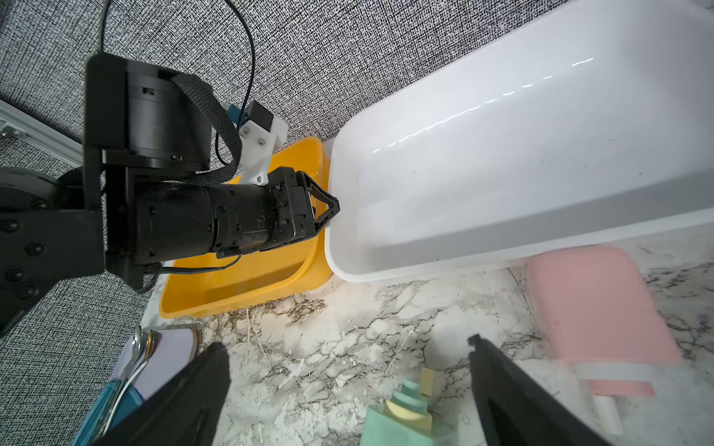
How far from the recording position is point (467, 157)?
32.5 cm

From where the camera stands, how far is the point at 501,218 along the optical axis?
0.271 m

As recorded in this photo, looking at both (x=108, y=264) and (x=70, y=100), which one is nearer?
(x=108, y=264)

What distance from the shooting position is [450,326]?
25.4cm

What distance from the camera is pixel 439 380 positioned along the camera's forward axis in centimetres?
23.9

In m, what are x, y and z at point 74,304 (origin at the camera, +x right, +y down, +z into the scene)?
(-0.629, 0.189, 0.573)

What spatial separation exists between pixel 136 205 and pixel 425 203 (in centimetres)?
29.0

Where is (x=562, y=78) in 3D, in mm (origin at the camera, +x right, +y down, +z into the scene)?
(265, -159, 307)

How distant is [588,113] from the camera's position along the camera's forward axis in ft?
0.893

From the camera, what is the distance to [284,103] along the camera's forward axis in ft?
1.692

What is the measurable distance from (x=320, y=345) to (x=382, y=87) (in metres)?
0.425

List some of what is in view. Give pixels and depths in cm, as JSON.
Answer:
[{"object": "pink sharpener", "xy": [595, 317], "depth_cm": 14.5}, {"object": "mint sharpener", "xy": [406, 421], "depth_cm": 17.6}]

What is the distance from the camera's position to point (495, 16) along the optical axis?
381 millimetres

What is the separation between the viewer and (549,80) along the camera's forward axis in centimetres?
31.4

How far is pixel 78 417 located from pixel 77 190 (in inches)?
28.94

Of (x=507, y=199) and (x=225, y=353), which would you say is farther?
(x=507, y=199)

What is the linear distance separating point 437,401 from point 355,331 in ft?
0.359

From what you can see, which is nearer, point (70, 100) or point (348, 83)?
point (348, 83)
